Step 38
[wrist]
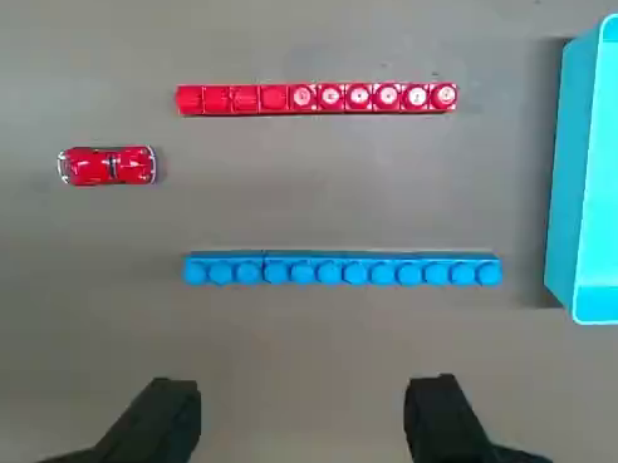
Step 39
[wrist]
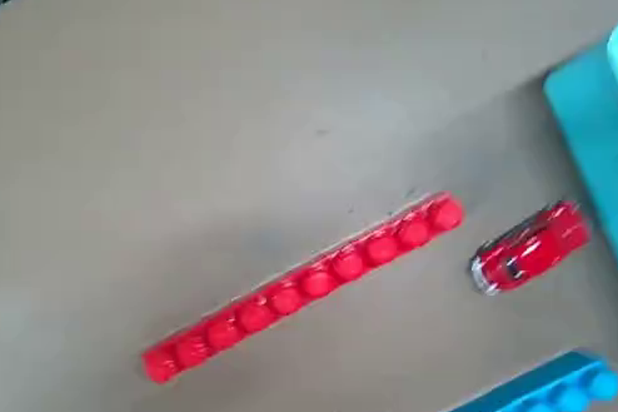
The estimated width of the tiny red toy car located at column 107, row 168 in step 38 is 4 cm.
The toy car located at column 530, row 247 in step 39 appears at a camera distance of 43 cm.
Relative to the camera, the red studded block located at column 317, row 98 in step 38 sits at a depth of 53 cm.
